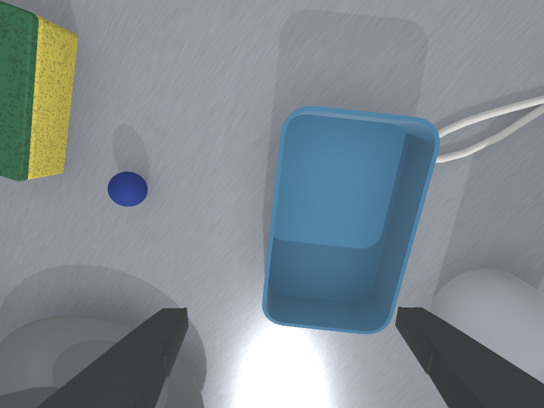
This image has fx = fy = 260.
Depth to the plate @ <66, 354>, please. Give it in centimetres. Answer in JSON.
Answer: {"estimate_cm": 27.1}
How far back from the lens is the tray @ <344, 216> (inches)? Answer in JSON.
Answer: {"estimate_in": 8.7}
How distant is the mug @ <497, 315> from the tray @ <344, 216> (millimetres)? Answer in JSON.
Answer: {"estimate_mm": 130}
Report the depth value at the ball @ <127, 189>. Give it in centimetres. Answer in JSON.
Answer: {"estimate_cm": 19.5}
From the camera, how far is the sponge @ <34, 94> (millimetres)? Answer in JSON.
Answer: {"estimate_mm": 172}
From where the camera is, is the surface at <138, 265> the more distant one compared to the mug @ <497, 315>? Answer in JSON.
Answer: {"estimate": true}
